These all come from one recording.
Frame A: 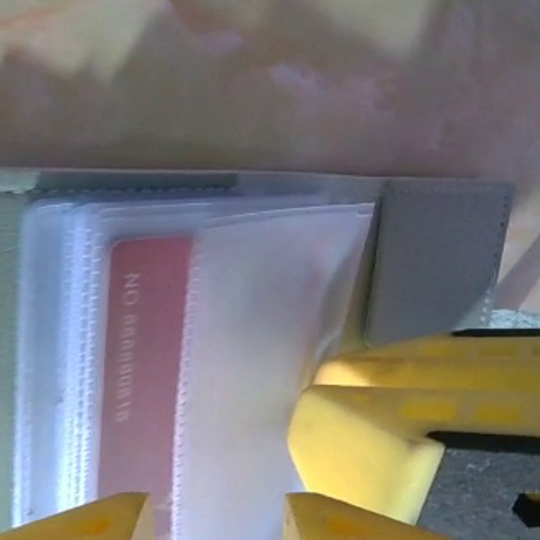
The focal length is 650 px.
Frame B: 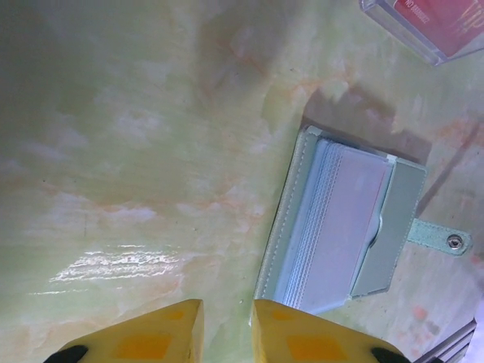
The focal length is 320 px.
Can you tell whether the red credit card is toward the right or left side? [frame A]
left
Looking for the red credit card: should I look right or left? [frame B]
right
